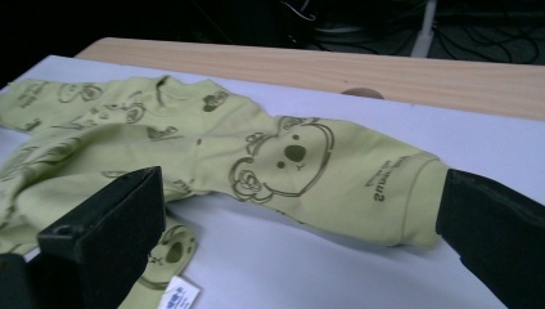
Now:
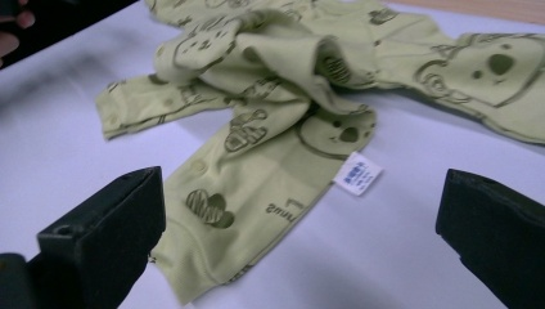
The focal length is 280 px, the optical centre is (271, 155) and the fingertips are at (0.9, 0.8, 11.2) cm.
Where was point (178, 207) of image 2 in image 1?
out of view
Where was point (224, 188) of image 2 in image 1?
out of view
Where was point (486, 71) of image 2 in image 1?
[287, 160]
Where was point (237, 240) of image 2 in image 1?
out of view
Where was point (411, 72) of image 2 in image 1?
[225, 173]
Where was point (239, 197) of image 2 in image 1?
out of view
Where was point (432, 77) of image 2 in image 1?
[245, 173]
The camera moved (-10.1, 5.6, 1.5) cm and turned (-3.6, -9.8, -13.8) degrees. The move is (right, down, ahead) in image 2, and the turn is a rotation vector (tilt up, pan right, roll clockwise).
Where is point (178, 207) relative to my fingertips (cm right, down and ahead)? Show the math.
Match in image 1: out of view, so can't triangulate
Depth: about 16.3 cm
Right of the camera = (x - centre x) * depth / focal length = (178 - 271) * 16.3 / 280 = -5.4 cm
Down from the camera = (y - centre y) * depth / focal length = (207 - 155) * 16.3 / 280 = 3.0 cm
From the fingertips = (right, down, depth) - fingertips = (-5.4, 3.0, 16.3) - (0.9, 0.8, 11.2) = (-6.3, 2.2, 5.1) cm
Between the fingers? no
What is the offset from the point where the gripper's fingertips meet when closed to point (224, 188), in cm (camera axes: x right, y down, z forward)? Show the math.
Match in image 1: out of view, so can't triangulate
Depth: about 18.0 cm
Right of the camera = (x - centre x) * depth / focal length = (224 - 271) * 18.0 / 280 = -3.0 cm
Down from the camera = (y - centre y) * depth / focal length = (188 - 155) * 18.0 / 280 = 2.1 cm
From the fingertips = (right, down, depth) - fingertips = (-3.0, 2.1, 18.0) - (0.9, 0.8, 11.2) = (-3.9, 1.3, 6.8) cm
Between the fingers? no
